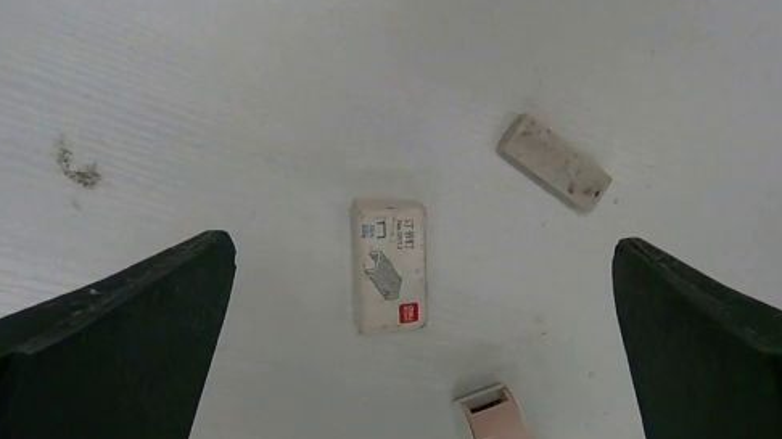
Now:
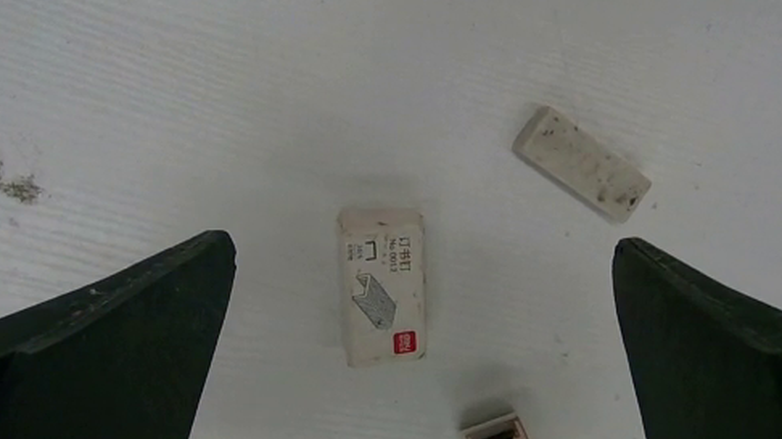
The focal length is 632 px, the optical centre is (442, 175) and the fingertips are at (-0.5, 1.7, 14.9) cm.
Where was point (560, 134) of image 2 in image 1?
[536, 135]
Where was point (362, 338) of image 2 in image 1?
[372, 308]
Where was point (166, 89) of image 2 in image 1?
[213, 93]
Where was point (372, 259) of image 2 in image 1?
[382, 238]
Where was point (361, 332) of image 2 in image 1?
[371, 302]
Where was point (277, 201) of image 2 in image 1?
[301, 188]
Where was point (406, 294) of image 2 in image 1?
[410, 270]
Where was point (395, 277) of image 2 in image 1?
[401, 254]
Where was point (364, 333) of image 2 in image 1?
[374, 304]
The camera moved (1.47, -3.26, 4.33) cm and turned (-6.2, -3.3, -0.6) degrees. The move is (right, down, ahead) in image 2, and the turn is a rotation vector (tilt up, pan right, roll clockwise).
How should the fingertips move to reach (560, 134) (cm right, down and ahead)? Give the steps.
Same point in image 1: (536, 135)
Lens distortion: small
Without the rotation = (536, 135) rotated by (6.2, 3.3, 0.6) degrees = (576, 66)
Shift in y = 66 - 134 = -68 px
Pixels from centre = 66 - 175 = -109 px
Depth = (focal length · move down - pixels from centre · move ahead) / shift = (632 · (-3.26) - (-109) · 4.33) / (-68) = (-2060.32 - (-471.97)) / (-68) = -1588.35 / (-68) = 23.4 cm
Right of the camera = (x - centre x) · depth / focal length = (560 - 442) · 23.4 / 632 = 4.4 cm
Down from the camera = (y - centre y) · depth / focal length = (134 - 175) · 23.4 / 632 = -1.5 cm
Offset = (right, down, depth) - fingertips = (4.4, -1.5, 23.4) - (-0.5, 1.7, 14.9) = (4.9, -3.2, 8.5) cm
Between the fingers? no
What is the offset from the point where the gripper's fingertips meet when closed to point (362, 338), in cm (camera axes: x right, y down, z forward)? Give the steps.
Same point in image 1: (372, 308)
Lens distortion: small
Without the rotation = (372, 308) rotated by (6.2, 3.3, 0.6) degrees = (409, 237)
Shift in y = 237 - 338 = -101 px
Pixels from centre = 237 - 175 = 62 px
Depth = (focal length · move down - pixels from centre · move ahead) / shift = (632 · (-3.26) - 62 · 4.33) / (-101) = (-2060.32 - 268.46) / (-101) = -2328.78 / (-101) = 23.1 cm
Right of the camera = (x - centre x) · depth / focal length = (362 - 442) · 23.1 / 632 = -2.9 cm
Down from the camera = (y - centre y) · depth / focal length = (338 - 175) · 23.1 / 632 = 6.0 cm
Offset = (right, down, depth) - fingertips = (-2.9, 6.0, 23.1) - (-0.5, 1.7, 14.9) = (-2.4, 4.3, 8.2) cm
Between the fingers? no
